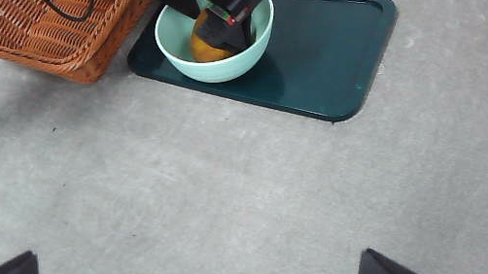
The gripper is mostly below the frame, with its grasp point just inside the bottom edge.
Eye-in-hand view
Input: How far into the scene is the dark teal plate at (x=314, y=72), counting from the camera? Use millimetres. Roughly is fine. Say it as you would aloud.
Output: four hundred forty-three millimetres
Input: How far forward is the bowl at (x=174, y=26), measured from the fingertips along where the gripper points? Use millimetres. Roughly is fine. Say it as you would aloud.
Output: three hundred eighty millimetres
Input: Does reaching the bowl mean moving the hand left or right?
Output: left
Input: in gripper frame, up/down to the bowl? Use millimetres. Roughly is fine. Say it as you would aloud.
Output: up thirty-five millimetres
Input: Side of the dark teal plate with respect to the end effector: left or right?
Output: right
